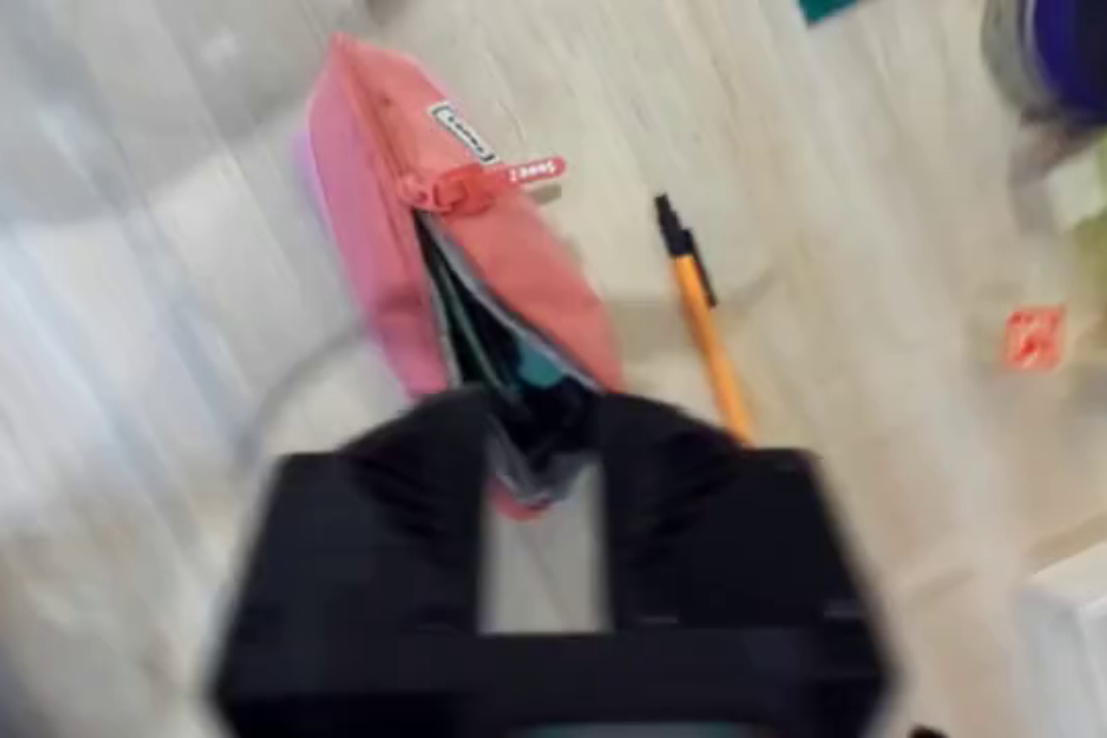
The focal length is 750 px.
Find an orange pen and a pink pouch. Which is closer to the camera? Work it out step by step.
Orange pen: pixel (689, 273), depth ≈ 38.7 cm
Pink pouch: pixel (390, 195), depth ≈ 28.6 cm
Depths: 28.6 < 38.7
Answer: pink pouch
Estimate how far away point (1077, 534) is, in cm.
43.8
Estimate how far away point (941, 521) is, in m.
0.428
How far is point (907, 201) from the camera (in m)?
0.404
